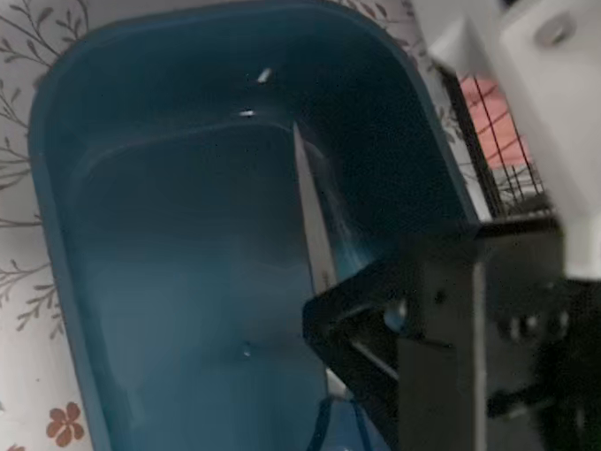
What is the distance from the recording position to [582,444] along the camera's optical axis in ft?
0.43

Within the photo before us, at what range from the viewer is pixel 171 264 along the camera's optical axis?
265 mm

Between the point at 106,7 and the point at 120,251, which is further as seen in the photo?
the point at 106,7

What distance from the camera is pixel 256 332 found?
271 millimetres

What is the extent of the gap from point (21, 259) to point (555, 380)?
202 mm

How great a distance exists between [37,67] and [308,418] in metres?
0.20

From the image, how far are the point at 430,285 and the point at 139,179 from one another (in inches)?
6.95

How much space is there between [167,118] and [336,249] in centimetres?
10.0

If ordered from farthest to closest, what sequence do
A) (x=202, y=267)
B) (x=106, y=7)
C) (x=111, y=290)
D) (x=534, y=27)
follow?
(x=106, y=7) → (x=202, y=267) → (x=111, y=290) → (x=534, y=27)

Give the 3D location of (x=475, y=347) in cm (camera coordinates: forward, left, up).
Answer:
(12.4, -3.1, -2.2)

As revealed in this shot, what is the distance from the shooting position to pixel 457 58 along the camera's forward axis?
16.6 centimetres

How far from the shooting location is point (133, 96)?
260mm

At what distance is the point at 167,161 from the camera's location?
0.921ft

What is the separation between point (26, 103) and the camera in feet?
0.87

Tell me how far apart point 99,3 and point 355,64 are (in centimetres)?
13.1

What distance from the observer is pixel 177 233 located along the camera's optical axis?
0.27 metres

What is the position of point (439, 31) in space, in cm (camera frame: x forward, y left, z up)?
(16.3, -3.0, 4.3)

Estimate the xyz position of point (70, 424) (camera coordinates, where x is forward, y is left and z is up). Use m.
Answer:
(0.229, 0.096, -0.078)

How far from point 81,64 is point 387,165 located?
0.453 ft

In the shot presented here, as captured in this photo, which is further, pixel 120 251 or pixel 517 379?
pixel 120 251

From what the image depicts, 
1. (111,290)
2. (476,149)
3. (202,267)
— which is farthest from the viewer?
(476,149)

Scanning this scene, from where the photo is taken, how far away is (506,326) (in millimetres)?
128
